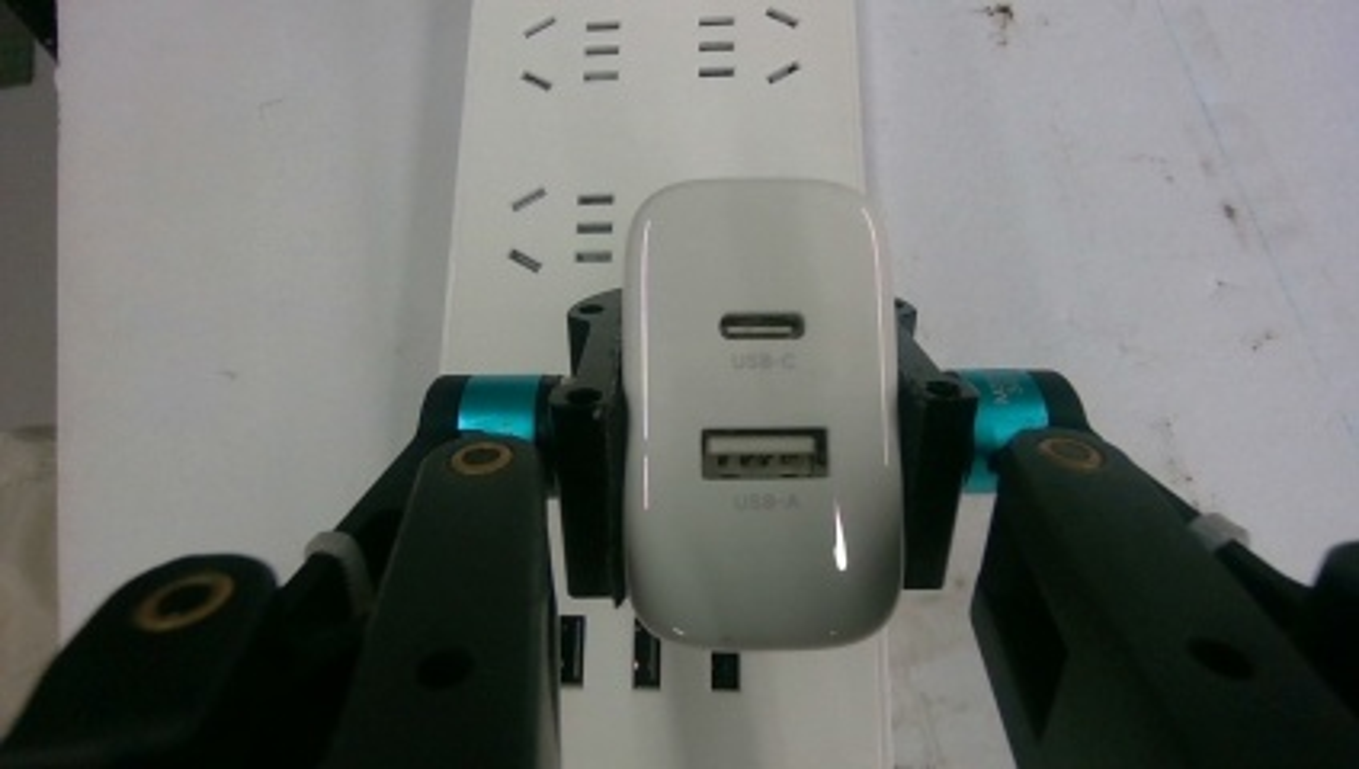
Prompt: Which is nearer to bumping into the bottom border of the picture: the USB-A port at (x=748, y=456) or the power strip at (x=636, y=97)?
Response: The USB-A port.

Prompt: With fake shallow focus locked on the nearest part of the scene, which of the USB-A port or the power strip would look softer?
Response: The power strip.

